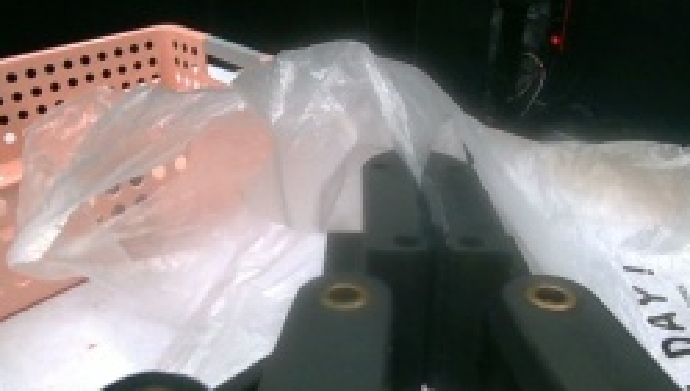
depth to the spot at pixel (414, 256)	8 centimeters
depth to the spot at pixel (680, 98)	165 centimeters
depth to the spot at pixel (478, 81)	188 centimeters
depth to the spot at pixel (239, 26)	149 centimeters
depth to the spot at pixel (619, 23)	177 centimeters
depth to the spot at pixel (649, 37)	169 centimeters
